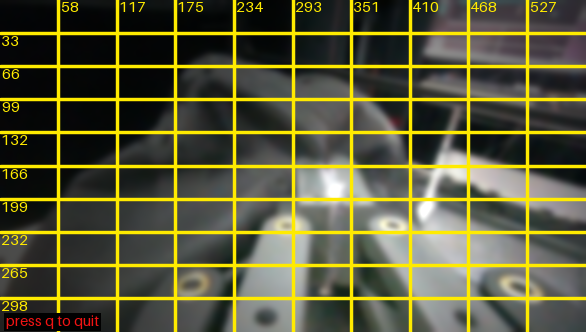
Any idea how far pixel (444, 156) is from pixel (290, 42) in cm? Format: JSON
{"estimate_cm": 98}
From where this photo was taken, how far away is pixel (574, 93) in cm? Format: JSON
{"estimate_cm": 126}
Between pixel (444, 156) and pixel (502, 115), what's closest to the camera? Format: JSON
{"estimate": "pixel (502, 115)"}
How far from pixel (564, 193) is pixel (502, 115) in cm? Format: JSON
{"estimate_cm": 77}
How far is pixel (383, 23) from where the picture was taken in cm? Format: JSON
{"estimate_cm": 190}
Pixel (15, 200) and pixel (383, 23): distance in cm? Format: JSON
{"estimate_cm": 204}
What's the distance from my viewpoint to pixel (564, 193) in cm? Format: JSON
{"estimate_cm": 133}
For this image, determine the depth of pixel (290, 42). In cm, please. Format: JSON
{"estimate_cm": 141}
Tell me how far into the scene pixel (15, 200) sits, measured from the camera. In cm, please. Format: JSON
{"estimate_cm": 100}
